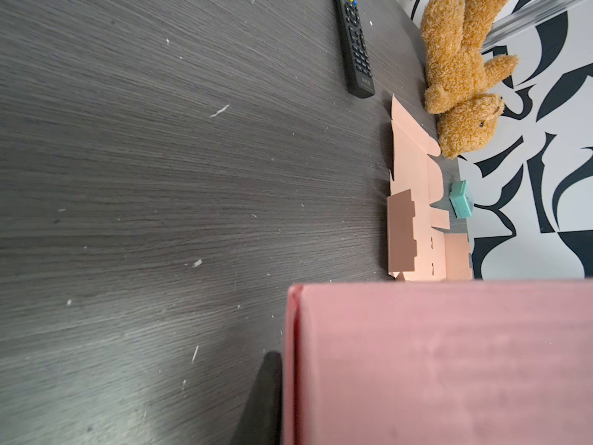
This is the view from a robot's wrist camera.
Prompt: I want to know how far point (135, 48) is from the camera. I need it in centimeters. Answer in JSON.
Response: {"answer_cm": 18}

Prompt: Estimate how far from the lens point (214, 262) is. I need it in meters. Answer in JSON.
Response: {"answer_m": 0.20}

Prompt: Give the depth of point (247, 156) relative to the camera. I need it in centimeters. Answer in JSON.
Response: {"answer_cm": 23}

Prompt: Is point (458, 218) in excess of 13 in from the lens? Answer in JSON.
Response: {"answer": true}

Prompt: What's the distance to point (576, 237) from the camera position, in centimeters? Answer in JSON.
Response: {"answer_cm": 59}

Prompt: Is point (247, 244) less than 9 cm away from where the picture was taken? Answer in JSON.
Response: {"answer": false}

